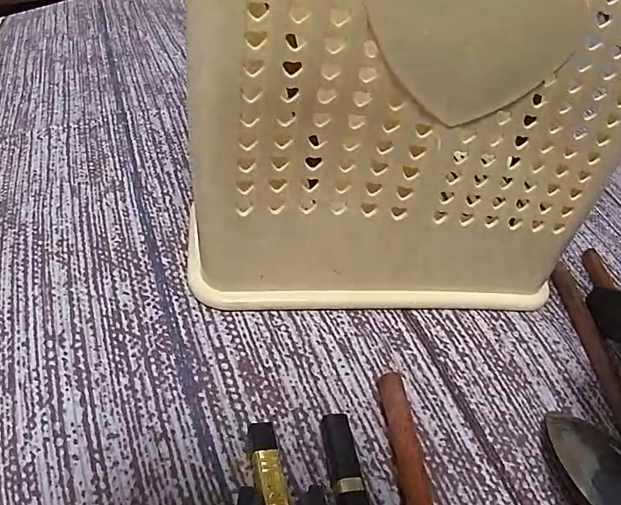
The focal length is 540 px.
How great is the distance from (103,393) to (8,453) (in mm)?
33

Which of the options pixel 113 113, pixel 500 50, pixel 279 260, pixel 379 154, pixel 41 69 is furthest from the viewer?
pixel 41 69

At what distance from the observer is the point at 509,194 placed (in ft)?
0.512

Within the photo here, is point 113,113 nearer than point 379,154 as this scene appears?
No

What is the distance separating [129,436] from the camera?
13.2 centimetres

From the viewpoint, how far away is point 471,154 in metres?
0.144

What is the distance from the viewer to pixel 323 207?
0.501ft

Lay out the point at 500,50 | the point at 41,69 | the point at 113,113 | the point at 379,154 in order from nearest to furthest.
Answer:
the point at 500,50, the point at 379,154, the point at 113,113, the point at 41,69

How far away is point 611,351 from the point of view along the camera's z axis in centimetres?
18.0

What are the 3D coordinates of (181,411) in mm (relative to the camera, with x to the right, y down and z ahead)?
(-35, 43, 140)

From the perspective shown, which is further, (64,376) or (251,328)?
(251,328)

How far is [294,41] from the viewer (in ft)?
0.389

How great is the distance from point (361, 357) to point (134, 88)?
21.8cm

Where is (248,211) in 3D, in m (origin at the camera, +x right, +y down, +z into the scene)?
(-0.017, -0.012, 0.151)

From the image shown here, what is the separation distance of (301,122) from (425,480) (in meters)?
0.097

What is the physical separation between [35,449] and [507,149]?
0.154 metres

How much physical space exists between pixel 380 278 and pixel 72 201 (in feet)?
0.416

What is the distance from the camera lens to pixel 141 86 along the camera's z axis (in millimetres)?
294

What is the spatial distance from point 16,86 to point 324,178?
0.249 metres

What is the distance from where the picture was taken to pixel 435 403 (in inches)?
6.03

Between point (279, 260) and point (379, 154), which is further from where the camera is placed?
point (279, 260)

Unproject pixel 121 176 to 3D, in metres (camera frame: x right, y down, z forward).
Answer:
(-0.080, -0.035, 0.223)

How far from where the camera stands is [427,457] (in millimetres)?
139
